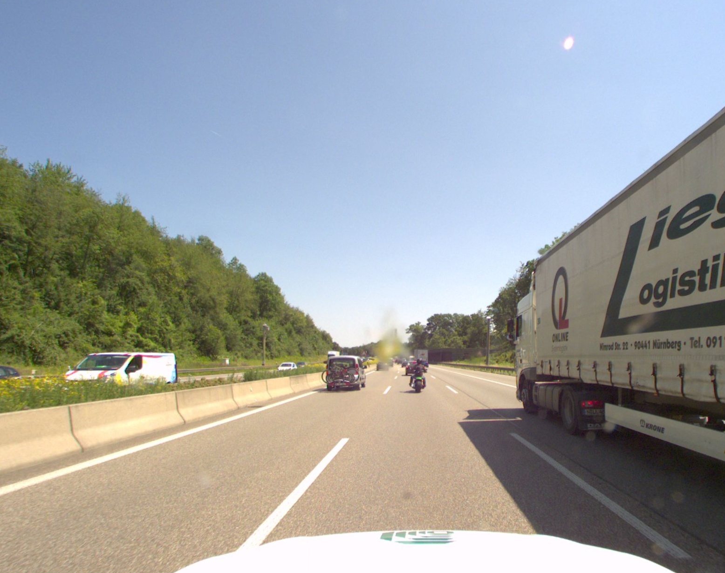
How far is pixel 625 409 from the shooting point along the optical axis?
6.28 meters

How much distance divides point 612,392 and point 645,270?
96.4 inches

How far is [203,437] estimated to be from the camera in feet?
30.7

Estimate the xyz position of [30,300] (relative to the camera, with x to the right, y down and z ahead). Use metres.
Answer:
(-31.87, 1.79, 48.25)

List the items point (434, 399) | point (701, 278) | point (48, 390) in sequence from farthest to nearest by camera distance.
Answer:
point (434, 399)
point (48, 390)
point (701, 278)

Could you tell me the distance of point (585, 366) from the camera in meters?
7.75

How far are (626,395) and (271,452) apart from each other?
6363 mm

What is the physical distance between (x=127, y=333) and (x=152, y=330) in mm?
3204

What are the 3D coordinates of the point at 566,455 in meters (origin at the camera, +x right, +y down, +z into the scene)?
(3.25, 2.61, 6.53)

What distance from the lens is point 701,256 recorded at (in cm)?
461

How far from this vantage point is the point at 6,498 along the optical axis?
537 centimetres

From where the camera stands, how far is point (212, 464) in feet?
22.3

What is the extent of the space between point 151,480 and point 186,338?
74.5 metres

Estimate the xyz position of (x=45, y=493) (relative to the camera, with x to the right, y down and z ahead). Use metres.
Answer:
(-3.72, 2.45, 5.50)

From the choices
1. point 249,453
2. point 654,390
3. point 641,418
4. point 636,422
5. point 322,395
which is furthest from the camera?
point 322,395

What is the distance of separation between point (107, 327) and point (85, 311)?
2.85 meters

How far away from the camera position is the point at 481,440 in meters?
8.06

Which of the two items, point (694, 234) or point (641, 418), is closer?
point (694, 234)

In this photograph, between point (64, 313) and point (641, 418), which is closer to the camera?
point (641, 418)

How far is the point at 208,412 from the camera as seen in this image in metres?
12.8

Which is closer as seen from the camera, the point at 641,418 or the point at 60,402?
the point at 641,418

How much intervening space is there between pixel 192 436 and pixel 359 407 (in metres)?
6.32

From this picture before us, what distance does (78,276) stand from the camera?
5704 centimetres
